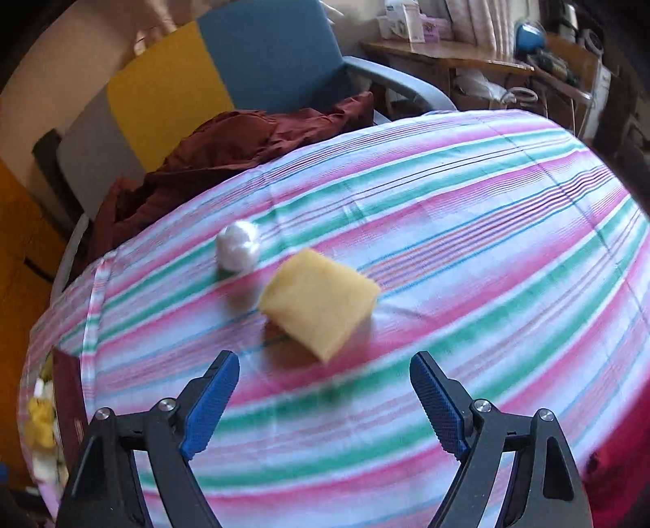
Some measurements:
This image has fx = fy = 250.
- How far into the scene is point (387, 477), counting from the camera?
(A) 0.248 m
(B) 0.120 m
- (B) 0.120 m
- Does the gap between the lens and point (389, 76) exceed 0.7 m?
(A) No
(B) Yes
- (A) No
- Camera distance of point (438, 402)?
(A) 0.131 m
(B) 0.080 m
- (B) 0.080 m
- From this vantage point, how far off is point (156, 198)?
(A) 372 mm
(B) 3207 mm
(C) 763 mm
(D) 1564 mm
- (A) 372 mm
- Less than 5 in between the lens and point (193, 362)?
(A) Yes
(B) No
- (B) No
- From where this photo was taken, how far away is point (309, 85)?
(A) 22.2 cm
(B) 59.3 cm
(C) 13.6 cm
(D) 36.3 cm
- (B) 59.3 cm
